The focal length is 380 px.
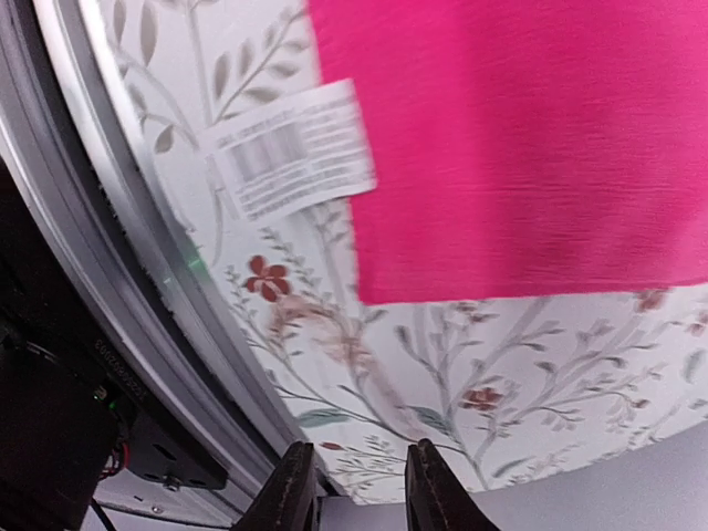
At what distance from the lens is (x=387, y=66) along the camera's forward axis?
0.231ft

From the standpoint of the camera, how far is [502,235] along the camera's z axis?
0.092m

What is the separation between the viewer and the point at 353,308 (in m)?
0.108

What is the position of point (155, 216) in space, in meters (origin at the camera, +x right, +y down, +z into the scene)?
(-0.067, -0.016, 0.113)

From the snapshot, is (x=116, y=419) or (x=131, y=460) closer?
(x=116, y=419)

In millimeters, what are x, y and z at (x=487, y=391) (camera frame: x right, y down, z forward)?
(50, 48, 131)

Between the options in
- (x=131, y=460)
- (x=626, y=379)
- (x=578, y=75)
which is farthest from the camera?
(x=131, y=460)

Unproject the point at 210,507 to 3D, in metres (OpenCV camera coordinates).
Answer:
(-0.104, 0.174, 0.218)

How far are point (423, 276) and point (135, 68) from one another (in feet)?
0.297

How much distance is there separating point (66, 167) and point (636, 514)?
35.6cm

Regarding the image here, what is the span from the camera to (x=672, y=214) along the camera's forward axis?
84 mm

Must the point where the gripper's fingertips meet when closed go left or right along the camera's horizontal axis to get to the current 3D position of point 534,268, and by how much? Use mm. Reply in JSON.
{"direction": "right", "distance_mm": 49}

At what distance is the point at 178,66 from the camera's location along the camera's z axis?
70mm

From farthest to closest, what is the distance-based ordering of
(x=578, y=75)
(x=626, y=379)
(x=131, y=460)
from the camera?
1. (x=131, y=460)
2. (x=626, y=379)
3. (x=578, y=75)

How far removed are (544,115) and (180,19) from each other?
84 mm

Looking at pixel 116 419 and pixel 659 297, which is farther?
pixel 116 419

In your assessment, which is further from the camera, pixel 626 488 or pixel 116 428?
pixel 626 488

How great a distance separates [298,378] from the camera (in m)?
0.128

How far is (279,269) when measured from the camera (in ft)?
0.331

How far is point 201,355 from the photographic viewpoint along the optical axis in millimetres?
152

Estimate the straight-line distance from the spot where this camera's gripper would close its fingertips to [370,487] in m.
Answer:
0.117

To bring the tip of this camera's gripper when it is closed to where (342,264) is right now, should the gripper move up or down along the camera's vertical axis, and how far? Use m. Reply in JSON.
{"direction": "up", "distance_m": 0.052}

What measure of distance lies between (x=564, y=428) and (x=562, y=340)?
7.0 cm

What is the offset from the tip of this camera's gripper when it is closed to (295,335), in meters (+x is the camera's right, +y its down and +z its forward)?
(-0.020, -0.030, 0.022)

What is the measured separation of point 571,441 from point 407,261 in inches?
5.88

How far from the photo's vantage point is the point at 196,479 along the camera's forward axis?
0.180m

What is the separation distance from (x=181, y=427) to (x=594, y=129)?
20.1 cm
